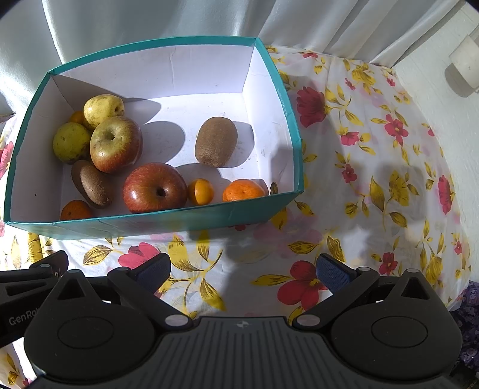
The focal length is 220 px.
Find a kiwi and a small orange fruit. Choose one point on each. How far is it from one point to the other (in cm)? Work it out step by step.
Kiwi: at (217, 139), depth: about 24.9 cm
Small orange fruit: at (240, 189), depth: about 23.9 cm
Gap in the image plane: about 6.4 cm
Depth gap = 24.9 - 23.9 = 1.0 cm
Total distance = sqrt(gap in the image plane^2 + depth gap^2) = sqrt(6.4^2 + 1.0^2) = 6.5 cm
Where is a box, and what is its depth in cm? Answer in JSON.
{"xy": [172, 84], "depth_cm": 27.6}
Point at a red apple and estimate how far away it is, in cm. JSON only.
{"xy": [153, 187], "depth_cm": 20.8}
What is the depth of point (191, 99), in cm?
30.2
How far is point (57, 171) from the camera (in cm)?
22.9
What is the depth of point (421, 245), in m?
0.301
